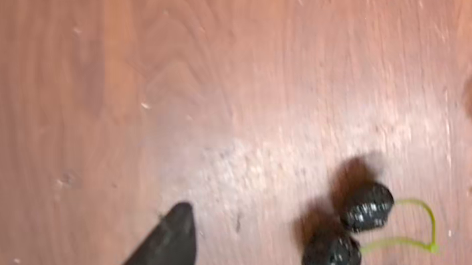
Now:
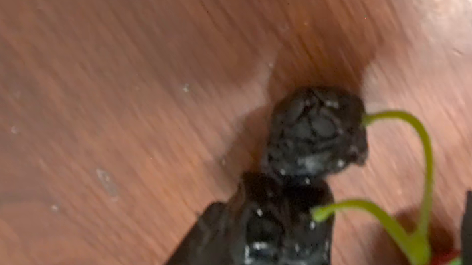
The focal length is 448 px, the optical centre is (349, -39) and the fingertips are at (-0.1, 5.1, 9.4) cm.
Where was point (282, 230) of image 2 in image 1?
[338, 258]
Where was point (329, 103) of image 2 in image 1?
[381, 191]
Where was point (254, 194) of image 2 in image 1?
[338, 233]
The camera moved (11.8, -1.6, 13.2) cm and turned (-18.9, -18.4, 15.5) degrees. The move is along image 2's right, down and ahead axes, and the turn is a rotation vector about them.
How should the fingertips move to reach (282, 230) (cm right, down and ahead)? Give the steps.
Same point in image 1: (338, 258)
Lens distortion: small
Corrected for the turn = (338, 258) rotated by (18.9, 18.4, -15.5) degrees = (533, 65)
Parallax in x = 533 - 282 = 251 px
Pixels from centre = 533 - 349 = 184 px
Depth = (focal length * move right - pixels from centre * move ahead) / parallax = (448 * 11.8 - 184 * 13.2) / 251 = (5286.4 - 2428.8) / 251 = 2857.6 / 251 = 11.4 cm
Right of the camera ≈ -1.7 cm
Down from the camera ≈ 6.4 cm
From the fingertips = (right, down, depth) - fingertips = (-1.7, 6.4, 11.4) - (-0.1, 5.1, 9.4) = (-1.6, 1.3, 2.0) cm
Between the fingers? no
